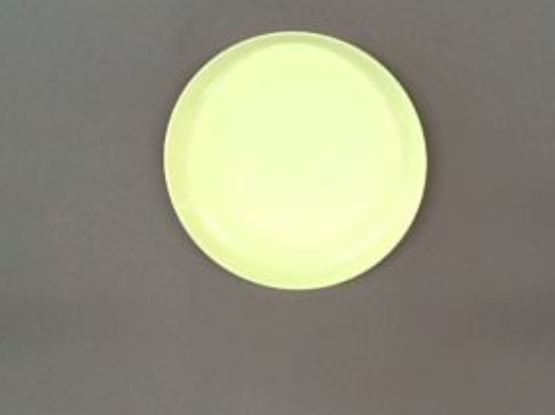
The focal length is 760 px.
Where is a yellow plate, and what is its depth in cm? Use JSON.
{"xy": [296, 142], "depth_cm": 54.8}
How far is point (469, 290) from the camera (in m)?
0.58
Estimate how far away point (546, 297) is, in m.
0.58
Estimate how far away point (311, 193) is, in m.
0.56
